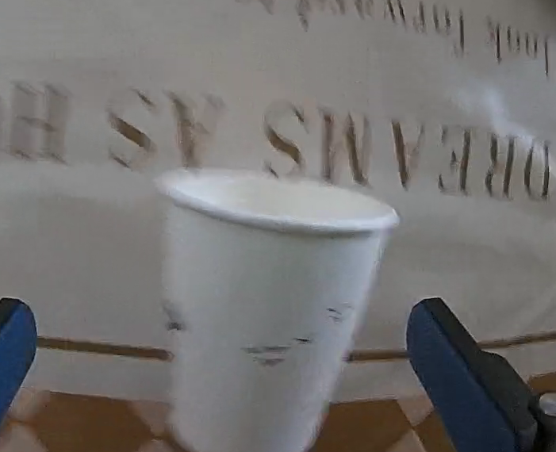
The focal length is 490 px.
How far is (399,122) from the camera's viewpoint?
0.655 ft

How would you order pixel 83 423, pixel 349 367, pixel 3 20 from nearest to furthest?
pixel 3 20 < pixel 83 423 < pixel 349 367

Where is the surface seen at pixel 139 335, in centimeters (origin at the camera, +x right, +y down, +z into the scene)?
(-5.3, 4.4, 18.5)

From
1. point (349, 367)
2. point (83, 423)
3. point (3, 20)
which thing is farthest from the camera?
point (349, 367)

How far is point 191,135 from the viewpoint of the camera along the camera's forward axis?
0.181 m

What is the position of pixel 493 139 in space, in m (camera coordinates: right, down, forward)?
(0.102, -0.037, 0.212)

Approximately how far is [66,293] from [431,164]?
160 millimetres

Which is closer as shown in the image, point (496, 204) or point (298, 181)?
point (298, 181)

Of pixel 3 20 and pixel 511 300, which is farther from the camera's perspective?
pixel 511 300

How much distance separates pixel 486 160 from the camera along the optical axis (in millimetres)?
212

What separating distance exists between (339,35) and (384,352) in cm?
13.7

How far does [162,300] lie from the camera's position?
185 mm

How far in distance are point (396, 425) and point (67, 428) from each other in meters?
0.148

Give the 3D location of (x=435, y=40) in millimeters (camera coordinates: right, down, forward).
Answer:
(72, -80, 200)

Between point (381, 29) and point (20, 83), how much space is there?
151mm

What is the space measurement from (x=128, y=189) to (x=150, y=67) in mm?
48

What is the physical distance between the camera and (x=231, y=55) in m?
0.181

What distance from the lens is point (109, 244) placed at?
0.178 metres

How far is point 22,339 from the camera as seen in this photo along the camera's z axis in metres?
0.103

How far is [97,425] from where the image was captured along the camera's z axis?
185 millimetres

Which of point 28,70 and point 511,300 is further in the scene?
point 511,300

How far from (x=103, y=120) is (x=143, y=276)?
0.202ft

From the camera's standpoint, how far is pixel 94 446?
0.609 ft
